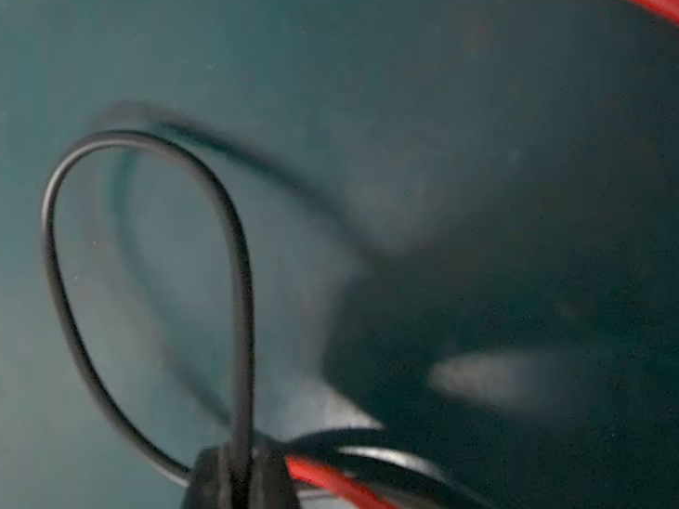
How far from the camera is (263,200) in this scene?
0.114m

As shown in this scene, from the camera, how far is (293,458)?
120mm

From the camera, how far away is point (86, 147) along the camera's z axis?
128 mm

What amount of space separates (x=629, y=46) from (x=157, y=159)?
8.4cm

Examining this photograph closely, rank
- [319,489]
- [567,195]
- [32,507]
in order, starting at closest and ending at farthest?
[567,195], [319,489], [32,507]

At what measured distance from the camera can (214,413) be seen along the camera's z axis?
0.434 ft

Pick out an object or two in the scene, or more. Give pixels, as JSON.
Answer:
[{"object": "black cable", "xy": [137, 140]}]

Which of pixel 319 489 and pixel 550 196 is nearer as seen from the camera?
pixel 550 196

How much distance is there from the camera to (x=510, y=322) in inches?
3.91

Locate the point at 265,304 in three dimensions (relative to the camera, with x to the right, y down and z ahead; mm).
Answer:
(-14, 8, 119)

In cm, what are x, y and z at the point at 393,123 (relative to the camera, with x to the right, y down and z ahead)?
(0.8, -2.0, 9.9)

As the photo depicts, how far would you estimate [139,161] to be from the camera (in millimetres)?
126

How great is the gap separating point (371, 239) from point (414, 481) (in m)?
0.038

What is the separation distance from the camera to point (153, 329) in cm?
13.5

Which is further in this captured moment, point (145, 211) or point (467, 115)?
point (145, 211)

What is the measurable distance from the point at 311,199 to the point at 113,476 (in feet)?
0.287

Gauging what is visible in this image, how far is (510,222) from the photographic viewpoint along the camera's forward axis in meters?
0.095
